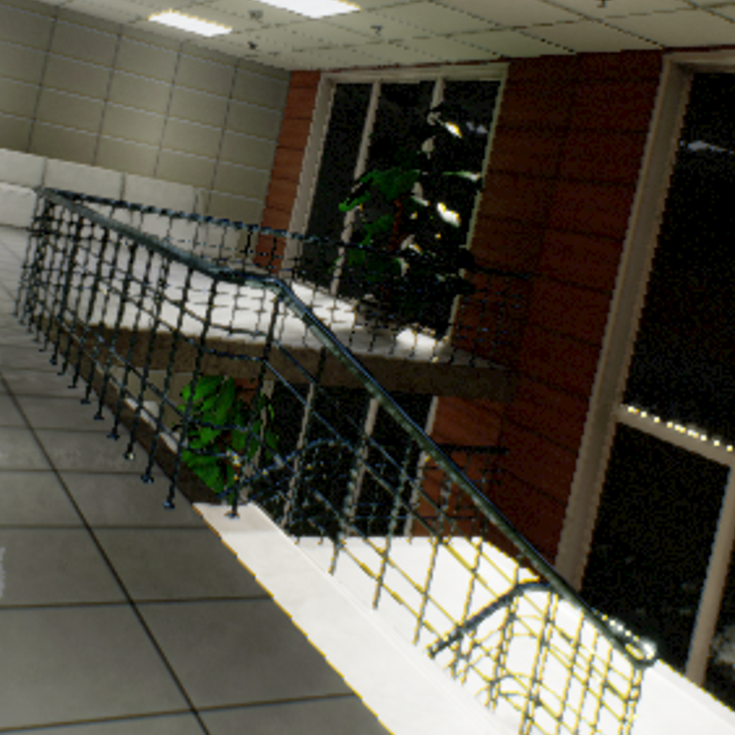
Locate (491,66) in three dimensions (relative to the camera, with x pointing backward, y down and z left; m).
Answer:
(-9.41, -3.47, -1.40)

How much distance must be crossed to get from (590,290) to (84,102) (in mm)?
7571

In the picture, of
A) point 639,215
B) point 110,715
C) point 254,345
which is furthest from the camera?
point 639,215

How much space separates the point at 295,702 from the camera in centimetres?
243

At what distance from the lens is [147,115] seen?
11965mm

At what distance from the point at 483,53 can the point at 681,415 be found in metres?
4.29

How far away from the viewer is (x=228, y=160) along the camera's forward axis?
1293 centimetres

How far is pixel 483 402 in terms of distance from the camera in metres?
9.37

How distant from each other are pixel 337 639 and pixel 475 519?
674 cm

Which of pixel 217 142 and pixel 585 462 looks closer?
pixel 585 462

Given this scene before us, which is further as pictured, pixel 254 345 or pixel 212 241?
pixel 212 241

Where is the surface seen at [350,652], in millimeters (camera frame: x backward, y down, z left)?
(-2753, 824, 79)

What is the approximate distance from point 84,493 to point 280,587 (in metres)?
0.88

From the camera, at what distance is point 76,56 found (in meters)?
11.1

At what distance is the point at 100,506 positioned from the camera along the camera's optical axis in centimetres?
323

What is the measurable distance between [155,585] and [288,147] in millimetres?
11140

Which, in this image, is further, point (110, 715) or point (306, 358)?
point (306, 358)

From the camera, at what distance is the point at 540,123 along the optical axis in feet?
29.0

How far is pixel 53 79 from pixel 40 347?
7420 millimetres

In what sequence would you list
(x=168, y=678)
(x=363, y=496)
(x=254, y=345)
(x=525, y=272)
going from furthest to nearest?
(x=363, y=496) > (x=525, y=272) > (x=254, y=345) > (x=168, y=678)

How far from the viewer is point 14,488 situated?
10.4 feet

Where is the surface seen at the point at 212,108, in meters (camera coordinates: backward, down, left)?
(-12.52, -4.11, 2.45)

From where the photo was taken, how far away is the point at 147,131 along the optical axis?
12.0 m
